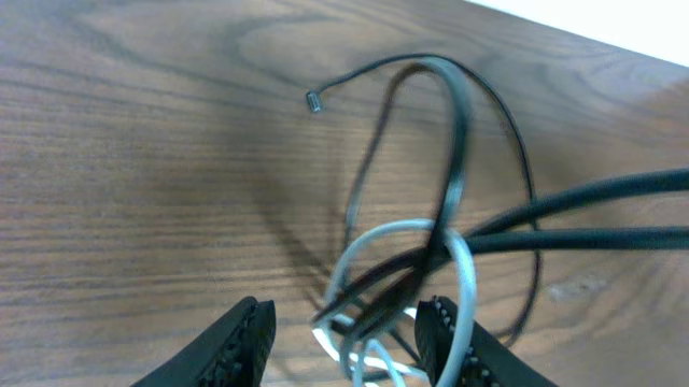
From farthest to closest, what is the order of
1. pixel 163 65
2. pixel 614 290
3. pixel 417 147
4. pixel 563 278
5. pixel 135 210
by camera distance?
pixel 614 290 > pixel 563 278 > pixel 417 147 > pixel 163 65 > pixel 135 210

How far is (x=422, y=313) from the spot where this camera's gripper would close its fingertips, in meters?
0.022

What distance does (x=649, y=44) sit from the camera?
0.509m

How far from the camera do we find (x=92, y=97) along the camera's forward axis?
7.68 inches

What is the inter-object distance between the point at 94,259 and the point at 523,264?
304 millimetres

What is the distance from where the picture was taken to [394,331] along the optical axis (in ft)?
0.754

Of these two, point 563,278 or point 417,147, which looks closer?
point 417,147

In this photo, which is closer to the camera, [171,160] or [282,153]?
[171,160]

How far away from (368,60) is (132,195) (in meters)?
0.201

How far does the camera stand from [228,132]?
0.222m

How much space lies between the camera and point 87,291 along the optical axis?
16.9cm

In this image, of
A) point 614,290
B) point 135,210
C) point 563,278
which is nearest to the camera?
point 135,210

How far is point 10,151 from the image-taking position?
0.173 m

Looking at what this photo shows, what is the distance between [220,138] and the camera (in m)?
0.219

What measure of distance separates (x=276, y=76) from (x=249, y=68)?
1.9cm

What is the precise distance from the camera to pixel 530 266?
0.979 feet

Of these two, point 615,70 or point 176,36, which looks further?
point 615,70

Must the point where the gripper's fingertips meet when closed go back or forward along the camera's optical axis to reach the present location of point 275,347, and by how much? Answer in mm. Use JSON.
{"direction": "forward", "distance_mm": 102}

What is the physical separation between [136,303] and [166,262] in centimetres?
2.4

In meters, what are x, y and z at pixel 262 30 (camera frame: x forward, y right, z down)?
(0.255, -0.062, -0.120)

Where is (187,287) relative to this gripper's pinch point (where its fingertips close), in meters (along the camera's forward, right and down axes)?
(0.093, -0.085, 0.017)

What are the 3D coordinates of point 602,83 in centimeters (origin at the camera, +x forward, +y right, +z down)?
(44.8, 33.0, -14.3)

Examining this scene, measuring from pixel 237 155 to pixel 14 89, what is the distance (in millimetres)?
116

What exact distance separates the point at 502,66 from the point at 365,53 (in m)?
0.167

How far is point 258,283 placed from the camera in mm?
204

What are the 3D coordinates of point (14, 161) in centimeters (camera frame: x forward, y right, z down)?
(17.2, -16.6, -1.6)

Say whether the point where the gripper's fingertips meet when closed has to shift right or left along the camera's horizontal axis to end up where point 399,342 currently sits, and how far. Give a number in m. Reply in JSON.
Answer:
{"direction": "right", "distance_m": 0.035}
